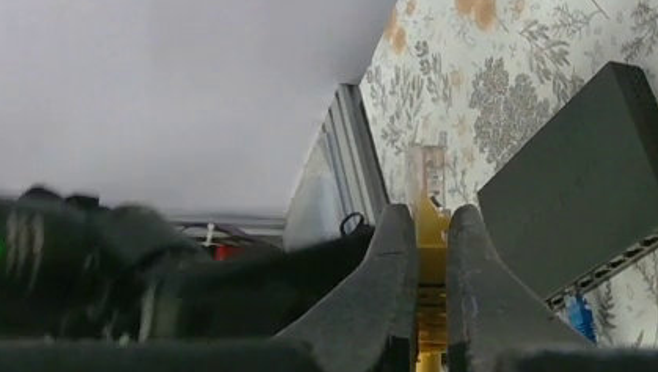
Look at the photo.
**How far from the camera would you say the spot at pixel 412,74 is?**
67.0 cm

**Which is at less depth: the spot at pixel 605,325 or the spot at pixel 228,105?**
the spot at pixel 605,325

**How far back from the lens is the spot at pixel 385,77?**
73.6 cm

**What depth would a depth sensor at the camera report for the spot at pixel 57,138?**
87.9 cm

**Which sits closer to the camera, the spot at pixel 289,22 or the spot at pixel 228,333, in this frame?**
the spot at pixel 228,333

